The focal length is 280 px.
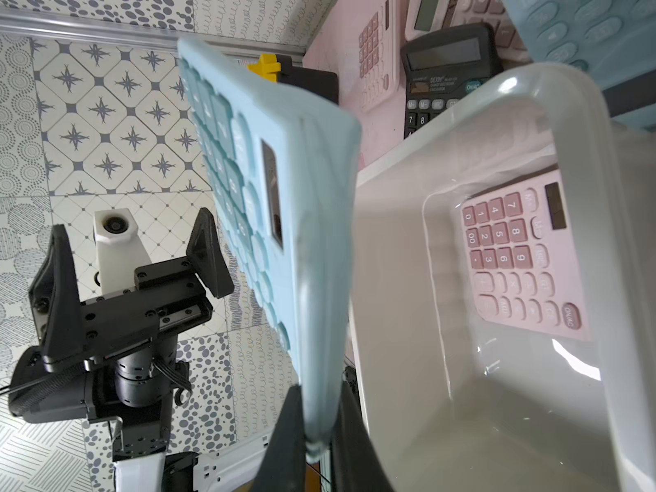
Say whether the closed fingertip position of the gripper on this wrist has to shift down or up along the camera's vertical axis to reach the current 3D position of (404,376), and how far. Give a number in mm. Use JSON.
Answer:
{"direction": "down", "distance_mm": 79}

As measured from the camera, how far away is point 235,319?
2.444ft

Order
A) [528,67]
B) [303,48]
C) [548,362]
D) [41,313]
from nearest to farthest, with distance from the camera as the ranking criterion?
[528,67], [41,313], [548,362], [303,48]

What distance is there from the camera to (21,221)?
54.8cm

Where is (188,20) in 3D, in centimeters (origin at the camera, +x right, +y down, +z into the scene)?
(-31.1, -46.7, 58.8)

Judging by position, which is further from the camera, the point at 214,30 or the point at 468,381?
the point at 214,30

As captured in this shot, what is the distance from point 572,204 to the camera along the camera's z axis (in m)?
0.109

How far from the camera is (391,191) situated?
0.272 m

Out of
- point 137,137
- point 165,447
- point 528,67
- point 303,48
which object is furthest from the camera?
point 303,48

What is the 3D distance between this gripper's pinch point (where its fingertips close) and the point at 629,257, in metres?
0.117

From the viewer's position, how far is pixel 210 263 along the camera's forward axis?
0.837ft

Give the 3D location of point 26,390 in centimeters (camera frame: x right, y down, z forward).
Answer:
(-26.2, 11.7, 22.9)

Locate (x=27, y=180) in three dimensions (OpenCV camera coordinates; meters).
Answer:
(-0.634, -0.129, 0.546)

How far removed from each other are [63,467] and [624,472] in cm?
97.6

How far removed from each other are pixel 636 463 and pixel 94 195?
2.700 ft

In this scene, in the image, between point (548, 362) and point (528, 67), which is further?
point (548, 362)

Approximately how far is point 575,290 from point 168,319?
1.077ft

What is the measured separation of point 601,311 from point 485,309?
0.201 meters

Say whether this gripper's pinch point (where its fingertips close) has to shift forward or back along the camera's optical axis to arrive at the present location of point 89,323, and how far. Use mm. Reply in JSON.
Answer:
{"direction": "forward", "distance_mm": 109}

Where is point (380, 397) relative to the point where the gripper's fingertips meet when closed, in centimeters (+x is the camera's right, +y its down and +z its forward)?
(5.7, 9.4, 18.9)

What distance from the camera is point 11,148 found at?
532 mm

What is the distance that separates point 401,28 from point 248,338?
720mm

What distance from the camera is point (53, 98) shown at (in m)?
0.553

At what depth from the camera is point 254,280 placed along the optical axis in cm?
12.6

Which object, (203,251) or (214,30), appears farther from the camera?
(214,30)

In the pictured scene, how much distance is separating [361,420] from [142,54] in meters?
0.832

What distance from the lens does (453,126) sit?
0.504 ft
